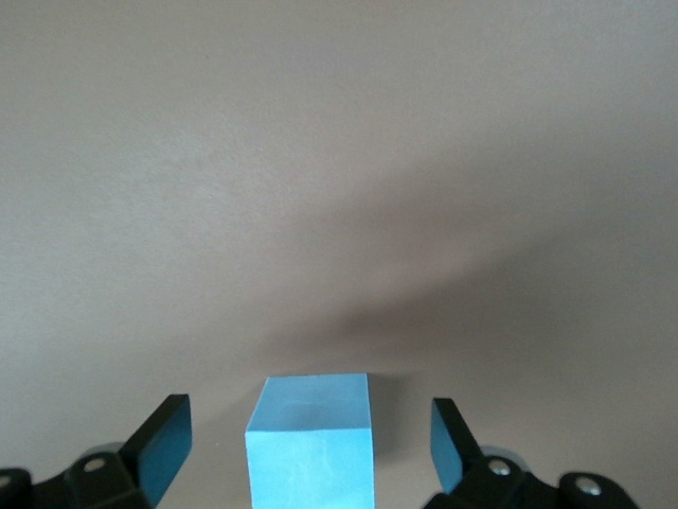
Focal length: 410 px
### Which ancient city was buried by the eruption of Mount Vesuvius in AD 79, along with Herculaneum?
Pompeii

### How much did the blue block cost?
Can't tell from the photo.

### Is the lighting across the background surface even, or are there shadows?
The lighting is uneven, with soft dark shadows on the right side of the surface.

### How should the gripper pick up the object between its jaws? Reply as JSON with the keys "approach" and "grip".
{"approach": "keep the object centred between the two jaws and move in straight", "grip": "close both jaws evenly on its opposite flat sides with gentle force"}

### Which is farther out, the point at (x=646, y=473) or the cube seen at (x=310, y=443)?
The point at (x=646, y=473) is the farther one.

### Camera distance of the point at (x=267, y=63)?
Close to 0.223m.

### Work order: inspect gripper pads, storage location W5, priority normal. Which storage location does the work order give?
W5

